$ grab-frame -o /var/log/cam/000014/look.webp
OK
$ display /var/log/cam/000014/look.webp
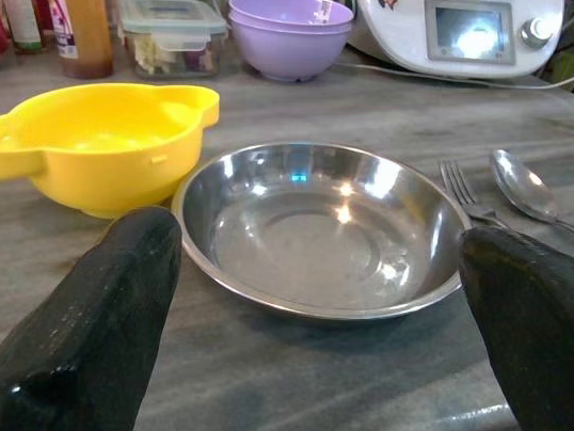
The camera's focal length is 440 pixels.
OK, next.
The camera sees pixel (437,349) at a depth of 20.3 cm.
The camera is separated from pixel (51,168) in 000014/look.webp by 21.5 cm.
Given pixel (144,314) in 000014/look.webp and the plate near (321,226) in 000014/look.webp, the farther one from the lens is the plate near (321,226) in 000014/look.webp.
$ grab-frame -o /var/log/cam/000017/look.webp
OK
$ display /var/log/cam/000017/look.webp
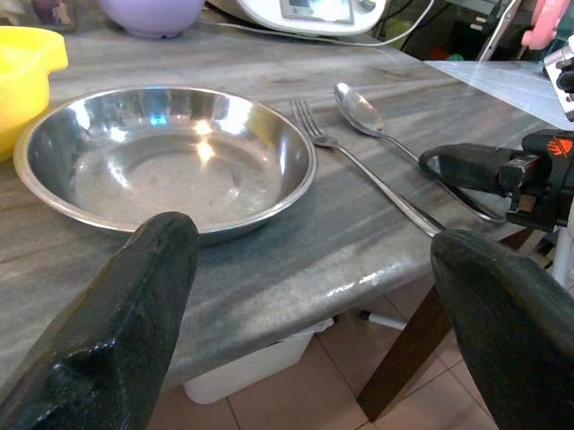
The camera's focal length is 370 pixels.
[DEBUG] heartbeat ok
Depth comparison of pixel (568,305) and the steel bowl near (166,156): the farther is the steel bowl near (166,156).
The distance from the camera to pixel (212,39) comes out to 47.5 cm.
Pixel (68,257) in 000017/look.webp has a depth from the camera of 17.3 cm.
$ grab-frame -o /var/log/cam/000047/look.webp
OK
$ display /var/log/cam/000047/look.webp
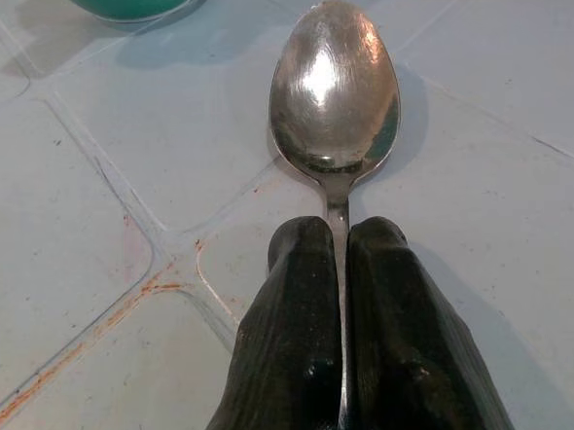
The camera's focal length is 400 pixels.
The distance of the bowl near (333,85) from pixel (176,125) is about 5.6 cm.
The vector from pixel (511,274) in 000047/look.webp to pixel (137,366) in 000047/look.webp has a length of 9.3 cm.
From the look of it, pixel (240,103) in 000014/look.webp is 43.4 cm from the camera.
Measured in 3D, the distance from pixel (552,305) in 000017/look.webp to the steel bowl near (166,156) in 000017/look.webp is 22.9 cm.
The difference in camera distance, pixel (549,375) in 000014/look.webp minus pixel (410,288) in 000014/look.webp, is -15.9 cm.
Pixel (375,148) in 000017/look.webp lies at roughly 32.0 cm from the camera.
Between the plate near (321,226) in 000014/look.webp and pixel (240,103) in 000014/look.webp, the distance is 21.8 cm.
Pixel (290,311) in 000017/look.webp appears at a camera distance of 17.4 cm.
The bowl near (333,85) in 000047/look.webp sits 11.7 cm from the camera.
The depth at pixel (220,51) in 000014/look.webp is 48.1 cm.
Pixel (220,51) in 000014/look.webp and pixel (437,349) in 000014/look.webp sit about 40.0 cm from each other.
